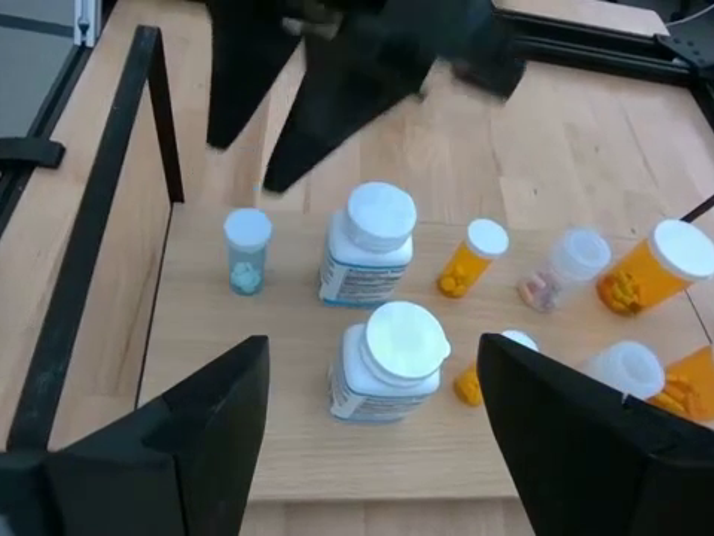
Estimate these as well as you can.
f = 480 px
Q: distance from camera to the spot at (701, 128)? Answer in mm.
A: 617 millimetres
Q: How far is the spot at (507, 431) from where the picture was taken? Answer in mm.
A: 93 millimetres
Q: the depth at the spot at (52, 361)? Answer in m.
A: 0.139 metres
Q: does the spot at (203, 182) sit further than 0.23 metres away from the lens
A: Yep
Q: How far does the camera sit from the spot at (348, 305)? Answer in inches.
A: 12.7 inches
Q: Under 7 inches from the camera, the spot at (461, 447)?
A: Nope
